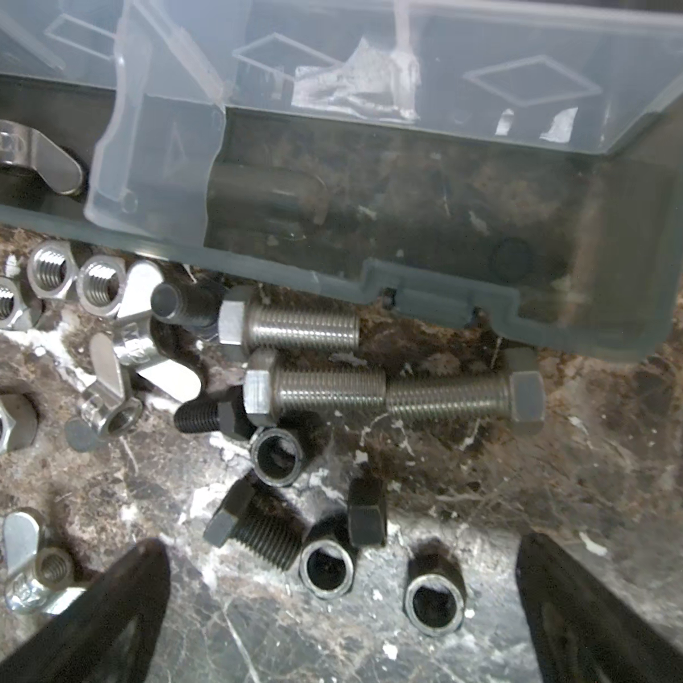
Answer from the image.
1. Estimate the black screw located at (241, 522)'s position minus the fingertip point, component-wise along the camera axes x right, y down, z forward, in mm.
(-37, 12, 45)
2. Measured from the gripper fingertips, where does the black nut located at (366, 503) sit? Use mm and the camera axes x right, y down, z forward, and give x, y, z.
(8, 2, 34)
